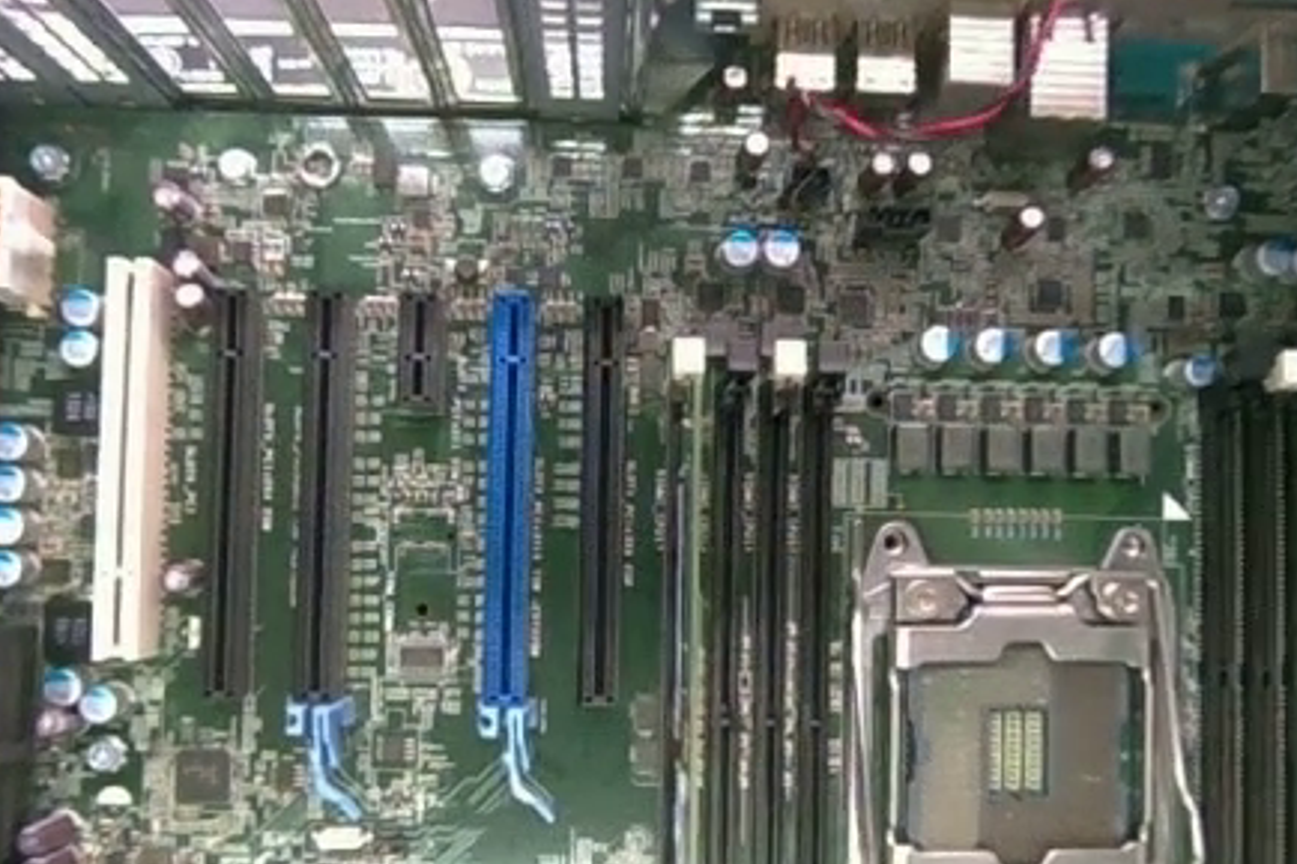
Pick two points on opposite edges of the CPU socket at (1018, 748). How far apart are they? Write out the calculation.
True size ≈ 7.9 cm
Endpoints: (847, 748), (1181, 748)
Size in pixels = 1181 - 847 = 334 px
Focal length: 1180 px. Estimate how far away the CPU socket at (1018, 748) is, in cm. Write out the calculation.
Distance from the camera = focal length · true size / size in pixels = 1180 · 7.9 / 334 = 27.9 cm
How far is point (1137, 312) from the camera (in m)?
0.277
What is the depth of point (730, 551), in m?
0.268
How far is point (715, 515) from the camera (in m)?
0.268
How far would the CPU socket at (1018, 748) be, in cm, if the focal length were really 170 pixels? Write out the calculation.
Distance from the camera = focal length · true size / size in pixels = 170 · 7.9 / 334 = 4.0 cm
